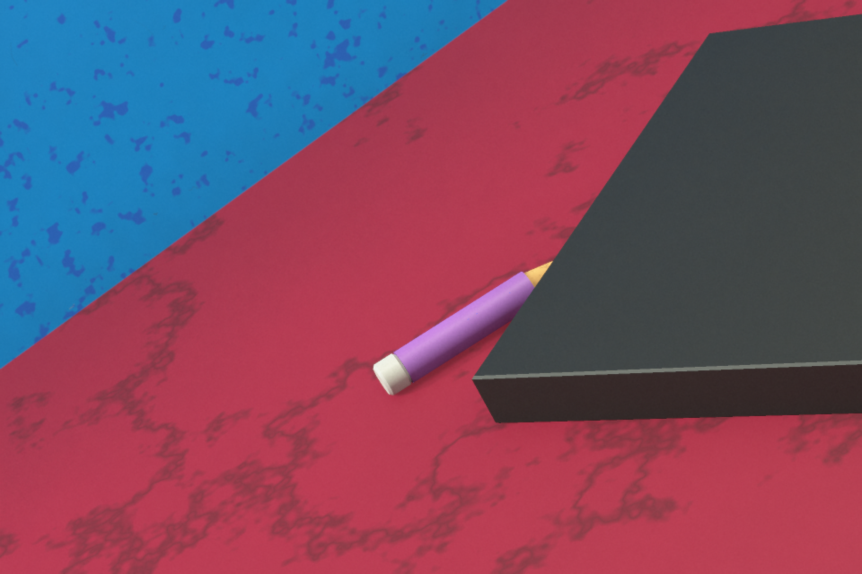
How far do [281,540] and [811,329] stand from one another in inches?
7.54

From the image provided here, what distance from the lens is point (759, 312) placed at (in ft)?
2.81

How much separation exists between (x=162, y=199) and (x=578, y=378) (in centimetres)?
44.0

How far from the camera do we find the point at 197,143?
127.9cm

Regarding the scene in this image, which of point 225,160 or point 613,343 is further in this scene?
point 225,160

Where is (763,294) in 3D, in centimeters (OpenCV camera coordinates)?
(10.2, 0.2, 86.5)

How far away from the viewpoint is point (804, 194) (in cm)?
90.2

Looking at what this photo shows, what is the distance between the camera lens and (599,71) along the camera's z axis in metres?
1.08

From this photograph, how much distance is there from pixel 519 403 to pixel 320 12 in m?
0.43

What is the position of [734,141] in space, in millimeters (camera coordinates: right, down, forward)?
(103, -49, 950)

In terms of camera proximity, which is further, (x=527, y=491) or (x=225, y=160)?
(x=225, y=160)

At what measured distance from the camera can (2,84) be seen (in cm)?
122.6

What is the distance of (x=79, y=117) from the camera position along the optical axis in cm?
124.8

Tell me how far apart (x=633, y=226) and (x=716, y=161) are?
37 mm

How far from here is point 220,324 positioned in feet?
3.45

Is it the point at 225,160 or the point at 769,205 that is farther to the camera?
the point at 225,160

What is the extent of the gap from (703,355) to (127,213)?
476 millimetres

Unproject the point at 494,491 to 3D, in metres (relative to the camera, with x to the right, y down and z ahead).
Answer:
(0.020, 0.064, 0.881)

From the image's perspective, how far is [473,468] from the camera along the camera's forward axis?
0.90 metres

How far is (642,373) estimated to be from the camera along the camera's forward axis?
861 mm

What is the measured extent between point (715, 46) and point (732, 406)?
202 mm
